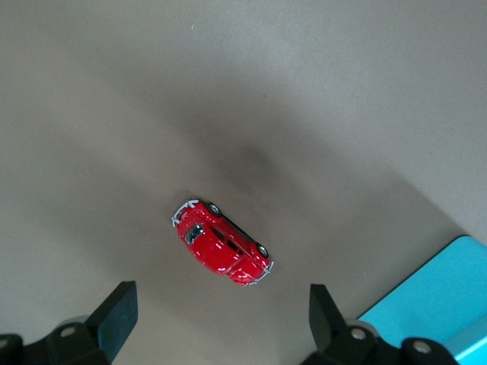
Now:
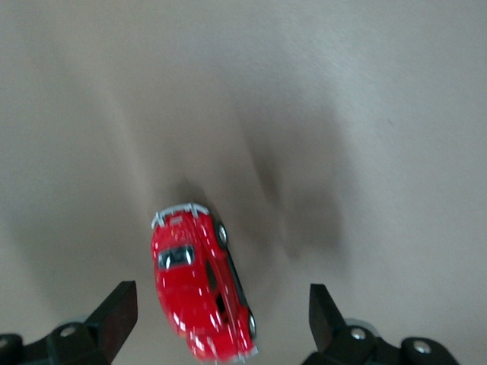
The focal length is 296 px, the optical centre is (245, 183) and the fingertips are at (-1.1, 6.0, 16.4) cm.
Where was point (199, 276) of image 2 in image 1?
[212, 237]
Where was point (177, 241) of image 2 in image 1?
[190, 226]
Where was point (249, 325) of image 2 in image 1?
[261, 251]
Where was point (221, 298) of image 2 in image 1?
[230, 242]
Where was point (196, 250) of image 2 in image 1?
[203, 225]
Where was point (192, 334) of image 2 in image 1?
[230, 271]
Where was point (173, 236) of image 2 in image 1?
[187, 224]
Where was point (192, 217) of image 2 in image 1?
[191, 208]
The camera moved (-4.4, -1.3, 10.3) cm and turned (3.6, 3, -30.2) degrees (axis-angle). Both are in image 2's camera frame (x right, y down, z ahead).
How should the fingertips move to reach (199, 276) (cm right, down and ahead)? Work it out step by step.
In image 1: (212, 237)
Lens distortion: small
Without the rotation = (212, 237) rotated by (-3.6, -3, 30.2) degrees = (168, 228)
Parallax in y = 228 − 276 = -48 px
Pixels from centre = 228 − 183 = 45 px
Depth = (focal length × move down − pixels from centre × move ahead) ÷ parallax = (296 × (-1.3) − 45 × 10.3) ÷ (-48) = (-384.8 − 463.5) ÷ (-48) = -848.3 ÷ (-48) = 17.7 cm
Right of the camera = (x − centre x) × depth ÷ focal length = (199 − 245) × 17.7 ÷ 296 = -2.8 cm
Down from the camera = (y − centre y) × depth ÷ focal length = (276 − 183) × 17.7 ÷ 296 = 5.6 cm
Offset = (right, down, depth) − fingertips = (-2.8, 5.6, 17.7) − (-1.1, 6.0, 16.4) = (-1.7, -0.4, 1.3) cm
Would closing now pinch that exact spot? maybe
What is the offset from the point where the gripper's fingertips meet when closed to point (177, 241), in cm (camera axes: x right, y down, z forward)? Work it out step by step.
In image 1: (190, 226)
Lens distortion: small
Without the rotation = (190, 226) rotated by (-3.6, -3, 30.2) degrees = (155, 207)
Parallax in y = 207 − 241 = -34 px
Pixels from centre = 207 − 183 = 24 px
Depth = (focal length × move down − pixels from centre × move ahead) ÷ parallax = (296 × (-1.3) − 24 × 10.3) ÷ (-34) = (-384.8 − 247.2) ÷ (-34) = -632 ÷ (-34) = 18.6 cm
Right of the camera = (x − centre x) × depth ÷ focal length = (177 − 245) × 18.6 ÷ 296 = -4.3 cm
Down from the camera = (y − centre y) × depth ÷ focal length = (241 − 183) × 18.6 ÷ 296 = 3.6 cm
Offset = (right, down, depth) − fingertips = (-4.3, 3.6, 18.6) − (-1.1, 6.0, 16.4) = (-3.2, -2.4, 2.2) cm
Would closing now pinch that exact spot? no
